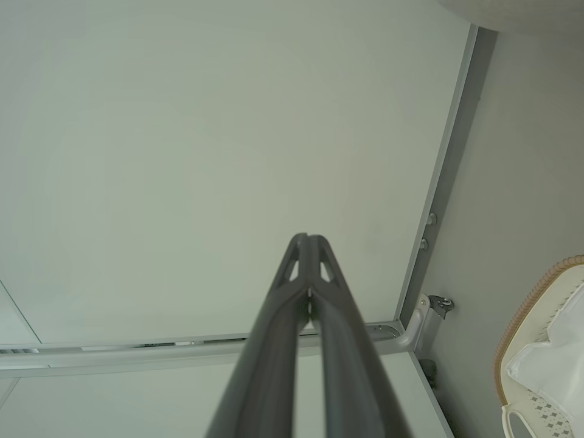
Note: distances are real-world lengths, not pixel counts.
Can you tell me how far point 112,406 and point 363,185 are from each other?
853 millimetres

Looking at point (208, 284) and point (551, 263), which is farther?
point (208, 284)

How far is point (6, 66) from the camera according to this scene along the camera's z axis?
55.8 cm

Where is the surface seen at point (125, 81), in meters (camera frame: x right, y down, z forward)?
(-0.334, -0.275, 0.595)

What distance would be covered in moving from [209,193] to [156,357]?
1.767 ft

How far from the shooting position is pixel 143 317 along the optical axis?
0.92 meters

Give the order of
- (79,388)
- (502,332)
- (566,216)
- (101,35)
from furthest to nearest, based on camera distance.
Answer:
(79,388) > (502,332) > (101,35) > (566,216)

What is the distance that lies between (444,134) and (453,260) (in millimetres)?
343

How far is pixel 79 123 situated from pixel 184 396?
70.6 cm

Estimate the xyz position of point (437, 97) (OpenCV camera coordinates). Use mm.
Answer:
(321, -268, 646)

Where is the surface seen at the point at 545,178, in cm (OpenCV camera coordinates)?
(45.9, -7.3, 51.8)

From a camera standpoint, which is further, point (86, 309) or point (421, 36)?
point (86, 309)

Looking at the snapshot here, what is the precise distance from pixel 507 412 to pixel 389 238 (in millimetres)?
477

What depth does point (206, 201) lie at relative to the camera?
73.8cm

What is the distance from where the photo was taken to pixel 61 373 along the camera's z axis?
827 mm

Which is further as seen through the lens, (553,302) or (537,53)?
(537,53)

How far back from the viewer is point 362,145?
0.69 meters

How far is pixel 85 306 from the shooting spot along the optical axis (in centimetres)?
87.7

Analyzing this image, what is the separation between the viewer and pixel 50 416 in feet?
2.38

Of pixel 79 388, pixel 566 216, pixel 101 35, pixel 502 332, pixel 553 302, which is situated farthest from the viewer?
pixel 79 388

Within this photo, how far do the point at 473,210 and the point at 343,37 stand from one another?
0.50m

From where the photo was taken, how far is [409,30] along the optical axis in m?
0.58

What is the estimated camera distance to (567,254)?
1.569 feet
